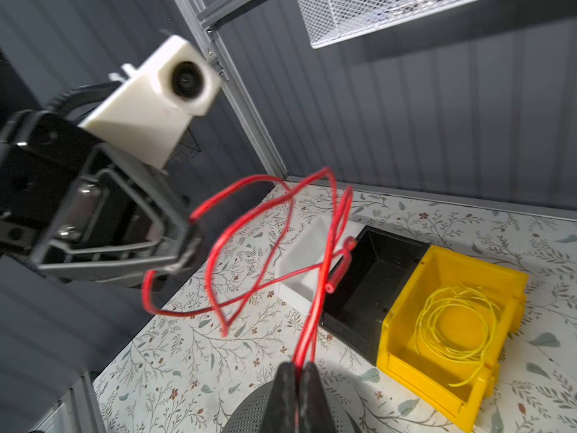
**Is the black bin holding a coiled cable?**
No, it looks empty.

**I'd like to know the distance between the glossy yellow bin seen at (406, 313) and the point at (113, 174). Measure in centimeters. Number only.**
38.0

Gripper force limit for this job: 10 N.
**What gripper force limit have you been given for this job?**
My gripper force limit for this job is 10 N.

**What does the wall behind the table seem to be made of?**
Grey corrugated or ribbed panels, possibly metal.

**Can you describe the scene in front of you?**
A tangled red cable hangs between my gripper and another robot arm with a pale camera-like unit on it. Behind it, a white, a black and a yellow bin sit in a row on a surface with a leafy floral pattern. Grey ribbed panels enclose the workspace.

